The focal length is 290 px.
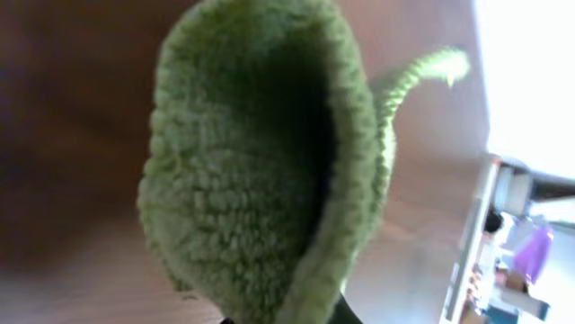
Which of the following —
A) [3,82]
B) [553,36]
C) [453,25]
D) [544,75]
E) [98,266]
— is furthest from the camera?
[544,75]

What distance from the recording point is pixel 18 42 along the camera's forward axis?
73 millimetres

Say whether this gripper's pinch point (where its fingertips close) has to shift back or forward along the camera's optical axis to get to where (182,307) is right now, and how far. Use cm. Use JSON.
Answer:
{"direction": "forward", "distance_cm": 3.4}

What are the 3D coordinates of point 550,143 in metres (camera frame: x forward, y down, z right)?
(0.850, -0.057, 0.767)

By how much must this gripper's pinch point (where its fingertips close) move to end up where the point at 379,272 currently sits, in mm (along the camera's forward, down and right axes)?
(228, 88, 101)

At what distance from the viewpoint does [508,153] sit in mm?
1013

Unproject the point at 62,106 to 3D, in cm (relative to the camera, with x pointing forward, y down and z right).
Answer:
(8.3, -1.6, -6.5)

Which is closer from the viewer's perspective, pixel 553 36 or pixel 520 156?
pixel 553 36

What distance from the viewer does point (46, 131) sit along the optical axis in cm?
8.1

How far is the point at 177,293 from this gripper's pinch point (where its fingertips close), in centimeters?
6.1

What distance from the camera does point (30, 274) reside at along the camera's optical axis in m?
0.09

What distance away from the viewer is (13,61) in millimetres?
73

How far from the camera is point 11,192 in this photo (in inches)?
3.07

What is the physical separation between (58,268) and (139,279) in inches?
1.11

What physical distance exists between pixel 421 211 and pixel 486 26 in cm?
33.0

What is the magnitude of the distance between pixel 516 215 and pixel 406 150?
1.10 meters

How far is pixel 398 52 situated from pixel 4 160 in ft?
0.84

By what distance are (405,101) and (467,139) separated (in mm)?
364

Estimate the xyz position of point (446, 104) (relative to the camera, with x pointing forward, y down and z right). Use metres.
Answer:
(0.394, -0.079, 0.212)

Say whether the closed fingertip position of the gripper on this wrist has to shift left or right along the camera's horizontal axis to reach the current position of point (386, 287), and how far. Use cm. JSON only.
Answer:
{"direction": "right", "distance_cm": 12.0}

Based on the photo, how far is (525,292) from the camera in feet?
4.71

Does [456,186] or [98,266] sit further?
[456,186]

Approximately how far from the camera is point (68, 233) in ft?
0.30

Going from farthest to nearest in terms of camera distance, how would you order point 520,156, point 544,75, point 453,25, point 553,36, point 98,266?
1. point 520,156
2. point 544,75
3. point 553,36
4. point 453,25
5. point 98,266

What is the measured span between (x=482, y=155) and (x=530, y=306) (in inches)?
43.09

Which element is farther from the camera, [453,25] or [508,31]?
[508,31]

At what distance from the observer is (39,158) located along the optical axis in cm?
8.1
